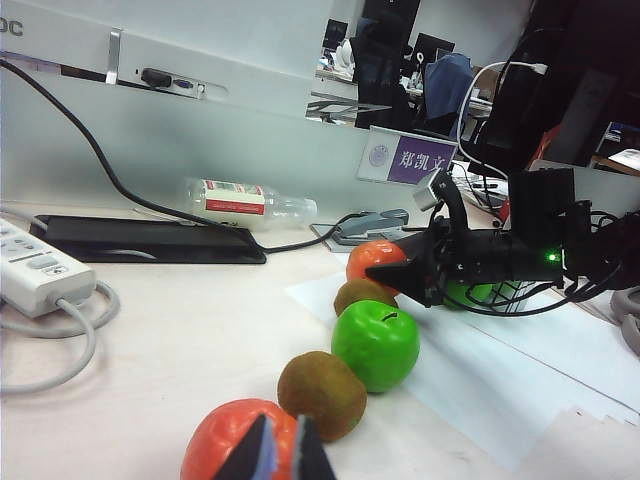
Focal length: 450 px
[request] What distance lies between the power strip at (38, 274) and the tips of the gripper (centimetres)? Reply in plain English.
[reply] The distance separating the power strip at (38, 274) from the fingertips is 37.2 cm.
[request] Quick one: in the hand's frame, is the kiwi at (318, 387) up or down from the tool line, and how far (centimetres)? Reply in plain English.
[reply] The TCP, moving up or down in the tool frame to center on the kiwi at (318, 387), needs to go 18.1 cm down.
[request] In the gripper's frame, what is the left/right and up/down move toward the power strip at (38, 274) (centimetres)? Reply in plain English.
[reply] In the end effector's frame, pointing the fingers straight at the power strip at (38, 274) calls for a shift of 23.7 cm to the left and 13.1 cm down.
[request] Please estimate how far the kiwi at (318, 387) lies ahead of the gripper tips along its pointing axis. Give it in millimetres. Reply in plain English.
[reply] Moving straight along its axis, the tool tip reaches the level of the kiwi at (318, 387) after 179 mm.
